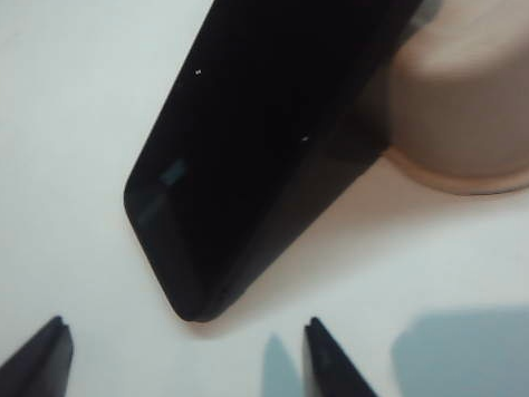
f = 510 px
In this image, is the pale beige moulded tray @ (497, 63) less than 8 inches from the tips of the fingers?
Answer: Yep
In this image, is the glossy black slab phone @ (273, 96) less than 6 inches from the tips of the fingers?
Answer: Yep
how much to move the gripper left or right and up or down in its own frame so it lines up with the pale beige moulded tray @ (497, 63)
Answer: Right: 3.2 inches and up: 1.0 inches
